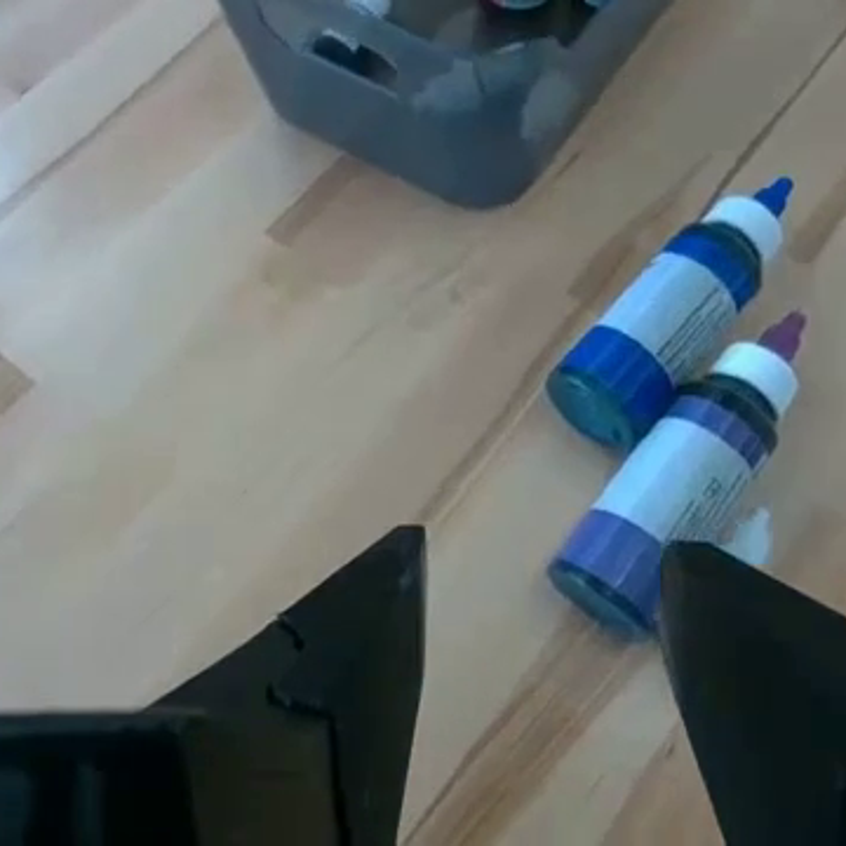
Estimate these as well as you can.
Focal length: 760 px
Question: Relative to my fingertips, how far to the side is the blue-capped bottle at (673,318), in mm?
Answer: right: 51 mm

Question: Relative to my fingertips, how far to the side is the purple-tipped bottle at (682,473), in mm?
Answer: right: 49 mm

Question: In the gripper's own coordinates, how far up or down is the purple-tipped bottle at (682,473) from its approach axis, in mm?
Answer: down: 32 mm

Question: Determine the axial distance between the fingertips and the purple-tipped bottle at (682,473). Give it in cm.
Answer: 10.9 cm

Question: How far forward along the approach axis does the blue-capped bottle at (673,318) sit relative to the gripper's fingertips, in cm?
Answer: 14.3 cm

